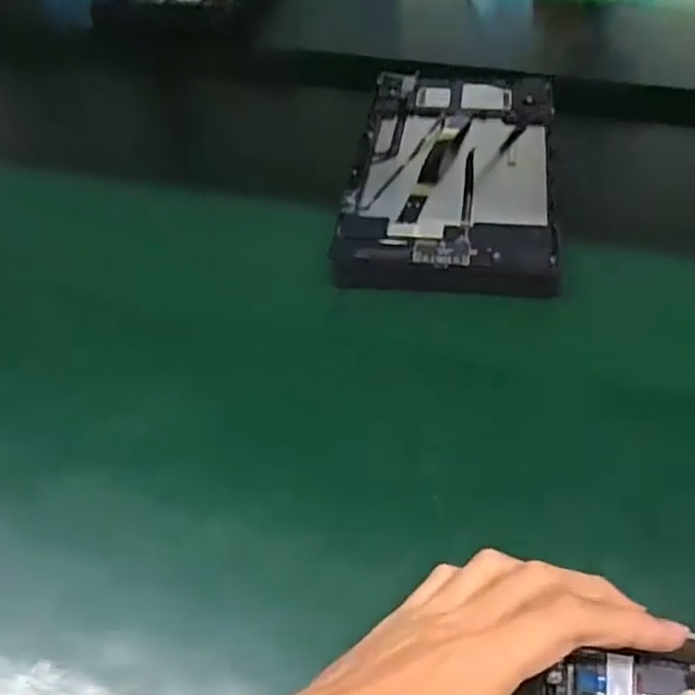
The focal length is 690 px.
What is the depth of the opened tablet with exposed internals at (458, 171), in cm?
52.0
